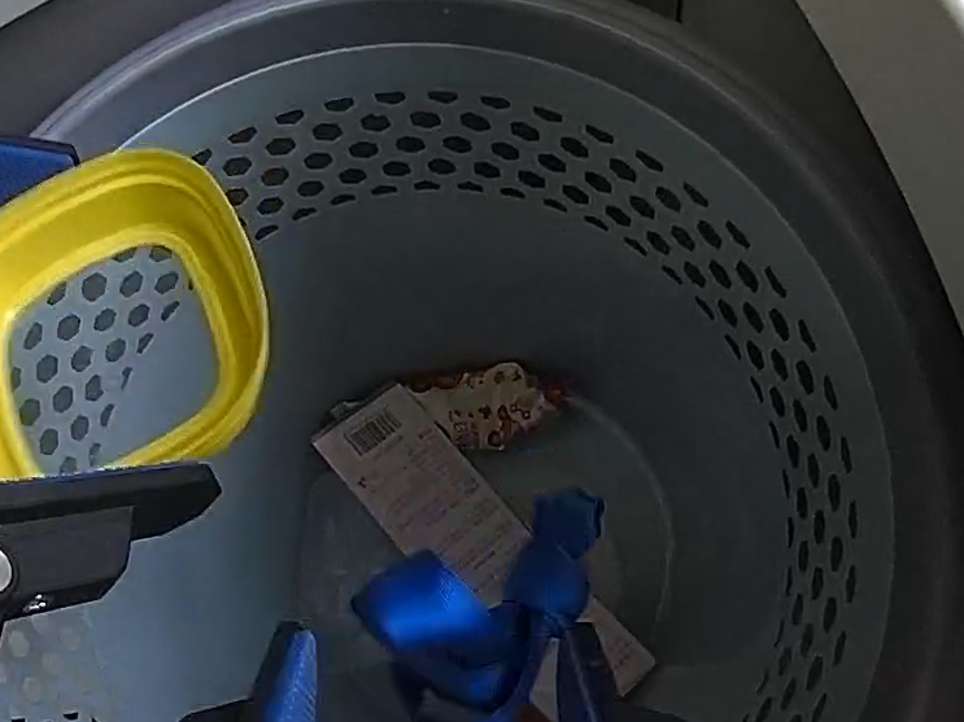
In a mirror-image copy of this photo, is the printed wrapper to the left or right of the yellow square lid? left
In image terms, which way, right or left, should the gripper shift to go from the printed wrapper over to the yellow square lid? left
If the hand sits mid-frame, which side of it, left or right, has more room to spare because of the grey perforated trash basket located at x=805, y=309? left
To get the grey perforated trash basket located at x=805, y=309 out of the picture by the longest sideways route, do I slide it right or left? left
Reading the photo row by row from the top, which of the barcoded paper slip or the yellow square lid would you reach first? the yellow square lid
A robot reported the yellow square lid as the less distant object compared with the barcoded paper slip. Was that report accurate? yes
